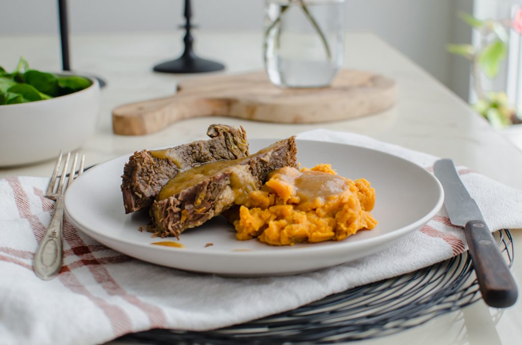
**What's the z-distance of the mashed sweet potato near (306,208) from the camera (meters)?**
0.636 meters

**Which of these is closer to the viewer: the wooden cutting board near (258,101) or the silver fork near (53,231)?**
The silver fork

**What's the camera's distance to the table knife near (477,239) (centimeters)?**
62.2 centimeters

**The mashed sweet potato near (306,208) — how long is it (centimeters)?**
9.7 centimeters

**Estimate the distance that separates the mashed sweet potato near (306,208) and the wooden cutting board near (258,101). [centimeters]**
45.8 centimeters

